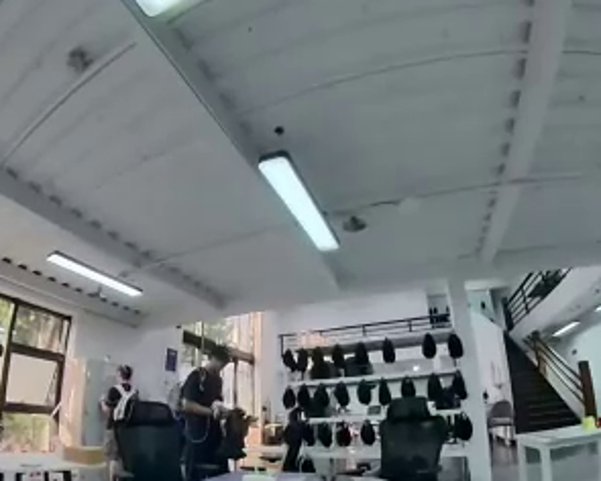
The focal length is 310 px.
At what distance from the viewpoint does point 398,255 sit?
3831 mm

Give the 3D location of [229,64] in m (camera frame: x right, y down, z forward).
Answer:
(-0.427, -1.068, 1.830)

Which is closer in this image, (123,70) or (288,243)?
(123,70)

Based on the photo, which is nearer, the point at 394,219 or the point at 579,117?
the point at 579,117

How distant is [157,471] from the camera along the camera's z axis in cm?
160.3

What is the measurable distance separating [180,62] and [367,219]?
2171 mm

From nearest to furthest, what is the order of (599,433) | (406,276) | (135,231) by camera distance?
(599,433) → (135,231) → (406,276)

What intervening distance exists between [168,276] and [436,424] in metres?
3.604

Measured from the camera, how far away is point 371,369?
10.025ft

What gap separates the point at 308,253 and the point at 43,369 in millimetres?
4304

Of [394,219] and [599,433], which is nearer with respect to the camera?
[599,433]

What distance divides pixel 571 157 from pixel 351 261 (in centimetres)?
266.9

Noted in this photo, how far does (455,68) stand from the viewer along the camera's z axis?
176.8 cm

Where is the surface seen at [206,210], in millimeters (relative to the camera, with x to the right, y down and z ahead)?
(-900, -303, 3022)

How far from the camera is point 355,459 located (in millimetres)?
2521

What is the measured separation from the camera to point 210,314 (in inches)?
186.02

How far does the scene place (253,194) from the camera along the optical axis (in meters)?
2.845

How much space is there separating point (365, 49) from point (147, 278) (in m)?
3.648

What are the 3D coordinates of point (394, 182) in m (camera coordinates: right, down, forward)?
(0.809, -0.531, 2.702)

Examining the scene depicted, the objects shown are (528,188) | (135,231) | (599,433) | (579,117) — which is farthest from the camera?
(135,231)

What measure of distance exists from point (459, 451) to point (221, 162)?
359.6 centimetres

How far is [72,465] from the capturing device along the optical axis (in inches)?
50.90

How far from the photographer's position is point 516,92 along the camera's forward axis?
182.4 centimetres
